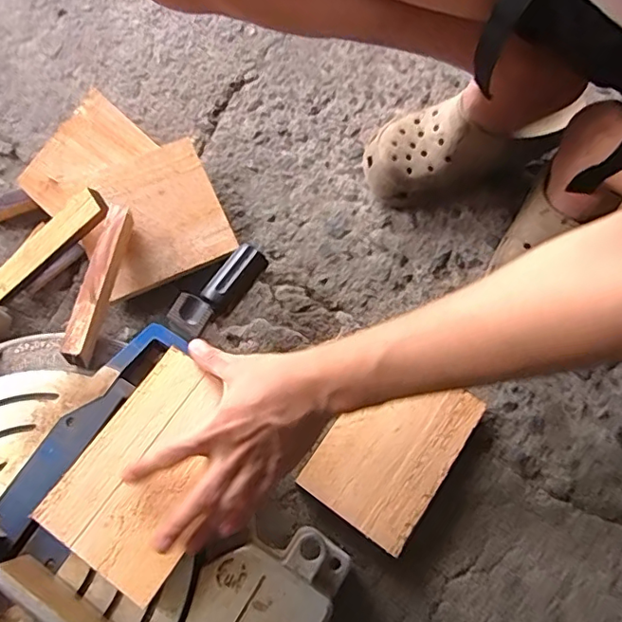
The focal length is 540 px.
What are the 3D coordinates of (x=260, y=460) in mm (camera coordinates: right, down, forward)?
(-39, 113, 406)

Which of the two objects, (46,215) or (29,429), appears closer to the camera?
(29,429)

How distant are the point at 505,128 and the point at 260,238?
29.4 centimetres

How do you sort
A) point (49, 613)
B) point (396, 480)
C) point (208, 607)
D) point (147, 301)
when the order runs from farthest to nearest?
point (147, 301), point (396, 480), point (208, 607), point (49, 613)

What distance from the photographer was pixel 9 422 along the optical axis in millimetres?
462

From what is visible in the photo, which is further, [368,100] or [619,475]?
[368,100]

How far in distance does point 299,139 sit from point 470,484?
44.0cm

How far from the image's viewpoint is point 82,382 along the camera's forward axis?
18.56 inches

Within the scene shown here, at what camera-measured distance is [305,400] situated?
39.6cm

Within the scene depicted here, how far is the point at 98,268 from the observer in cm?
51.1

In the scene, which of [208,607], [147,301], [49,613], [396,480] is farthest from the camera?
[147,301]

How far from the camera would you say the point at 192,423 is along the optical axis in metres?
0.45

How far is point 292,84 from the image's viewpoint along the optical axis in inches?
27.92

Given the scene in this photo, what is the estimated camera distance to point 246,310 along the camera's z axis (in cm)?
60.2

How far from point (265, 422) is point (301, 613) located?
6.11 inches

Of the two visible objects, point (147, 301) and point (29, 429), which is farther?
point (147, 301)

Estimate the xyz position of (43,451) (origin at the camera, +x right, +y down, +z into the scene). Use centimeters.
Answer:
(-23.3, 12.3, 45.0)

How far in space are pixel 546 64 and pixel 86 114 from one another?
0.50 m

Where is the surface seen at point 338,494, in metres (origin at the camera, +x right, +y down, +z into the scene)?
(0.025, 0.174, 0.517)

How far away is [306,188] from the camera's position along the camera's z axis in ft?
2.15

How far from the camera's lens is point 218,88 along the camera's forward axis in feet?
2.32

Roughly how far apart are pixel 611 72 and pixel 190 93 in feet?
1.55

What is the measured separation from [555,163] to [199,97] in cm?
43.2
